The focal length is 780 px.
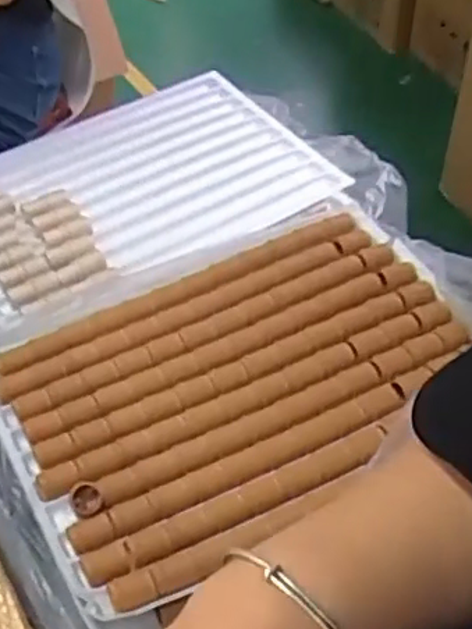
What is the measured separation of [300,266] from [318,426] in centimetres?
20.1

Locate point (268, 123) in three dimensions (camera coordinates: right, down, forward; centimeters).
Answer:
(3.9, -24.8, 107.0)

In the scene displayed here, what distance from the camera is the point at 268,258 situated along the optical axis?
0.822 metres

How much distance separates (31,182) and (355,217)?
400mm

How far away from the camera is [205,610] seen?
0.289 metres

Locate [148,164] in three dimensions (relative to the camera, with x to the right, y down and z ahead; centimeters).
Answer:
(-11.4, -19.0, 102.3)

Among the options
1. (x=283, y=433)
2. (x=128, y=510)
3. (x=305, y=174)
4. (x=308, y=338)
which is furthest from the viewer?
(x=305, y=174)

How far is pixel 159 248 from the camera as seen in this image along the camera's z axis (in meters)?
0.900

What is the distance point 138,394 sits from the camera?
0.698m

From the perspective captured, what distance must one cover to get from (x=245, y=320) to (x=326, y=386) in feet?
0.361

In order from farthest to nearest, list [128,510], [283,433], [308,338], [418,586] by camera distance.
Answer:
[308,338] > [283,433] > [128,510] > [418,586]

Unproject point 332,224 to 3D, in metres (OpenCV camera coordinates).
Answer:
(0.099, -0.092, 0.850)

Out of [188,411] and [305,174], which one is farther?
[305,174]

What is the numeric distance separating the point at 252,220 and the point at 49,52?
41.2cm

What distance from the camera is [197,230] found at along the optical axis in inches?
35.97

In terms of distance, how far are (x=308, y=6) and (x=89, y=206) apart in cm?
165.3

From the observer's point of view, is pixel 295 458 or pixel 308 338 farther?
pixel 308 338

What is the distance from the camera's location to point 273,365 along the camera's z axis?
72.4 cm

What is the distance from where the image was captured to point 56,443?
654mm

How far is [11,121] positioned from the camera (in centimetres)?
106.8

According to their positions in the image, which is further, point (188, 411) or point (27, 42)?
point (27, 42)

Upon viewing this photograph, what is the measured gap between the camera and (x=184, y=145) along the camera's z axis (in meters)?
1.058

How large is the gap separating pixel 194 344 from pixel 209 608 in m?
0.459
